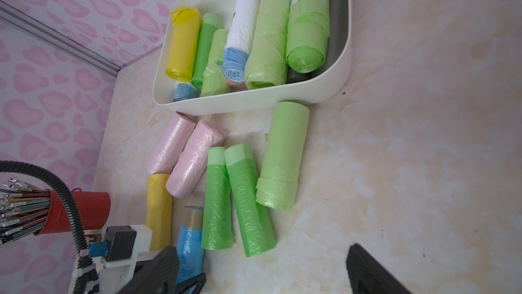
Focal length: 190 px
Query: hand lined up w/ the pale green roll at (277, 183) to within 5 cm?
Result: No
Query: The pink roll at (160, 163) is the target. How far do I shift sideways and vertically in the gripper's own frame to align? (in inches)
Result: Left: 7.7 in, down: 4.3 in
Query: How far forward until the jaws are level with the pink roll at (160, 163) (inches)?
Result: 10.4 in
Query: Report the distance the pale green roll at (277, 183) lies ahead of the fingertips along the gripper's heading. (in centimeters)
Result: 14.0 cm
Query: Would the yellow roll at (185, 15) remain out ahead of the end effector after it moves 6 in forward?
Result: Yes
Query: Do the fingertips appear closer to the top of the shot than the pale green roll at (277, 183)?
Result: No
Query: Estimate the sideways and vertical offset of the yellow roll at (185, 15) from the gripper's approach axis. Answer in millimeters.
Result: Left: 147 mm, up: 133 mm
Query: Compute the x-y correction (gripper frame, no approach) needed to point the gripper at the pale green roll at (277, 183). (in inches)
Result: Right: 0.9 in, down: 2.4 in
